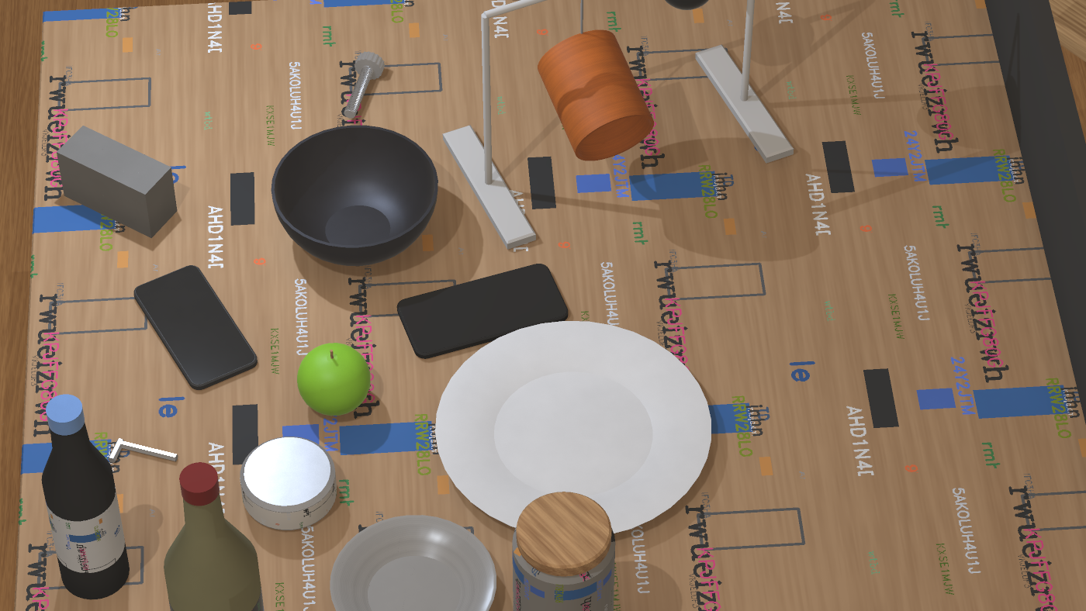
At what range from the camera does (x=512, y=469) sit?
276.8 cm

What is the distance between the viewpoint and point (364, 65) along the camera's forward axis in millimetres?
3080

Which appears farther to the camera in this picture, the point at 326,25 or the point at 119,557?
the point at 326,25

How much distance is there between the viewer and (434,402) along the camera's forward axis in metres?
2.82

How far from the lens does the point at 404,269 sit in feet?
9.61

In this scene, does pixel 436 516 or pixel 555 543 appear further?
pixel 436 516

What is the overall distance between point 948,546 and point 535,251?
0.51 m

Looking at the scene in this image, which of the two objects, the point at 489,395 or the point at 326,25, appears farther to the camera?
the point at 326,25

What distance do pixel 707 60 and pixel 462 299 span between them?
0.40m

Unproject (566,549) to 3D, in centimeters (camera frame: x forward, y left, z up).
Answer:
(253.6, -2.0, -20.2)

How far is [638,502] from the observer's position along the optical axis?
2734 millimetres

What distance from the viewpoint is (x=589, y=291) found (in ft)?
9.55

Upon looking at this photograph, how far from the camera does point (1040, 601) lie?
8.786 feet

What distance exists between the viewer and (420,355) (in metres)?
2.85

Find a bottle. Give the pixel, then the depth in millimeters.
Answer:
(210,553), 2433 millimeters

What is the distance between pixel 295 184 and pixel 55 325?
0.882ft

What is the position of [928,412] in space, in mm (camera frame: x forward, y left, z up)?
(2815, -354, -98)

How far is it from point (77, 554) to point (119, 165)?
46.1 centimetres

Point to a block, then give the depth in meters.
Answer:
(117,181), 2.919 meters
